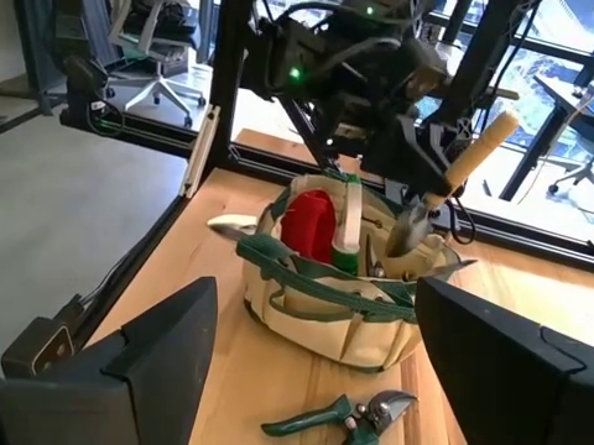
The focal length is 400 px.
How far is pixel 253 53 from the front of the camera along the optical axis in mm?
390

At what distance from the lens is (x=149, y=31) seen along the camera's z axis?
228.4 centimetres

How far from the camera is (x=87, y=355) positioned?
63 mm

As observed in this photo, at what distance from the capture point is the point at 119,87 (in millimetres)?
2810

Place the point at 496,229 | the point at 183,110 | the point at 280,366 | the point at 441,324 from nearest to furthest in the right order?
the point at 441,324 → the point at 280,366 → the point at 496,229 → the point at 183,110

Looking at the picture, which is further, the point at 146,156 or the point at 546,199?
the point at 546,199

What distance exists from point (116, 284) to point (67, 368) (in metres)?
0.418

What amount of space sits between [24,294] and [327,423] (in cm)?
137.8

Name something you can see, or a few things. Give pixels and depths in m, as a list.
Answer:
- tan gardening bag [343, 297]: 0.331 m

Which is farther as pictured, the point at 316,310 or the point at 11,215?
the point at 11,215

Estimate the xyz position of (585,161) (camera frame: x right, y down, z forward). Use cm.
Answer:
(240.4, -51.0, 336.4)

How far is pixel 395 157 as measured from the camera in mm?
359

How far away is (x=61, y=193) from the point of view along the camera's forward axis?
1811 mm

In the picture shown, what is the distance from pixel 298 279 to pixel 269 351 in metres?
0.127

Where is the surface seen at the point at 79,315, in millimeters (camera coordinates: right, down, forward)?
(-206, 89, 373)

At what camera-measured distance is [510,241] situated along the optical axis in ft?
2.258

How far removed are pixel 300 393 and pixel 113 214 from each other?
5.317 ft

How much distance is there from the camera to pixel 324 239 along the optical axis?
1.263 feet
